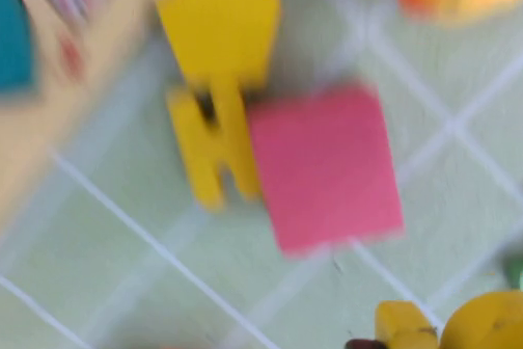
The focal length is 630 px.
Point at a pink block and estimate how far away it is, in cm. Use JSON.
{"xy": [321, 146], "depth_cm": 17.1}
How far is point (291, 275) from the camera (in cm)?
22.0
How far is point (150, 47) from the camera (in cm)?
19.8
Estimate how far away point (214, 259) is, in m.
0.219
